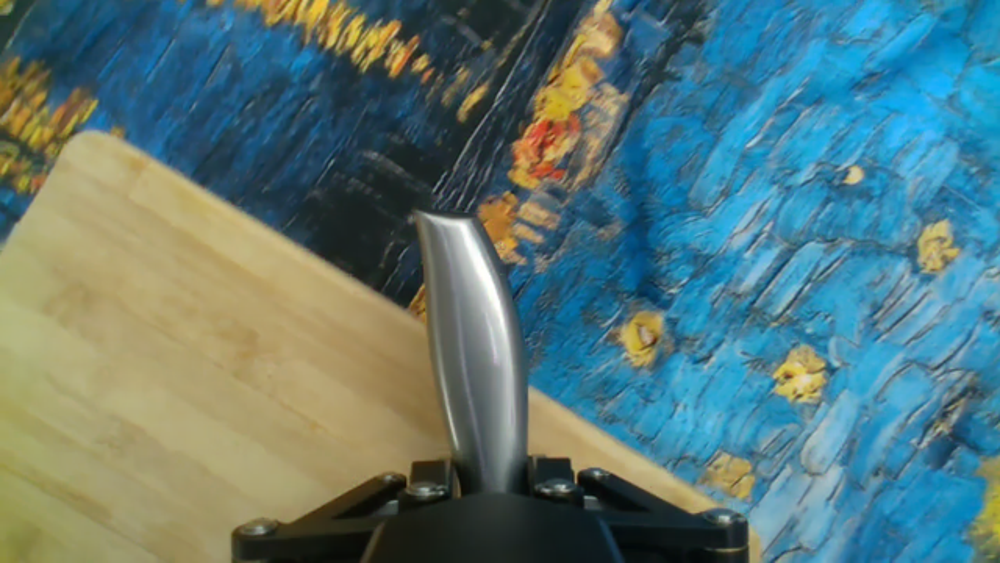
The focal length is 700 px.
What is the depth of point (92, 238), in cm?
29.0
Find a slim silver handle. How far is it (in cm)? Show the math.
Location: (474, 327)
Edges: (431, 356), (523, 346)
Apparent size = √((523 - 431)² + (356 - 346)²) = 93 px
Physical size ≈ 2.2 cm
Depth = focal length × physical size / apparent size = 700 × 2.2 / 93 = 16.6 cm
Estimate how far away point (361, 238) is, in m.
0.304
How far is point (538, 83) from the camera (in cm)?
29.9
